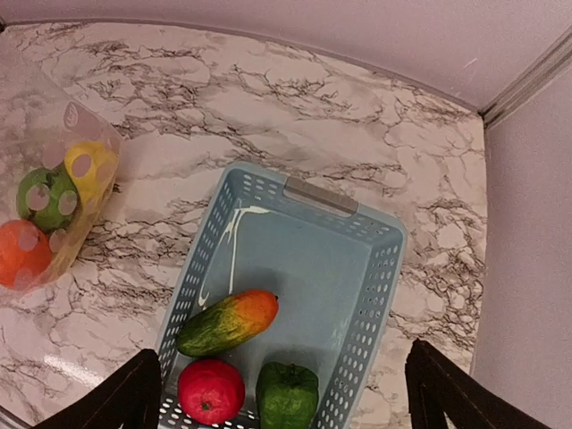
**hey which is further back, pixel 189,71 or pixel 290,315**
pixel 189,71

**the camera and pixel 354,103 less than 200 mm apart? Yes or no?**
no

**Let me know how far beyond pixel 282,359 pixel 264,135 sits along the viewing direction. A rough figure will do.**
80 mm

**distance from camera to pixel 172,148? A rough figure will do.**
405 mm

**What distance is pixel 326,175 from the camera at? A rough figure will do.**
418 mm

**What's the distance between pixel 264,135 and pixel 290,315? A rough figure will do.**
243 mm

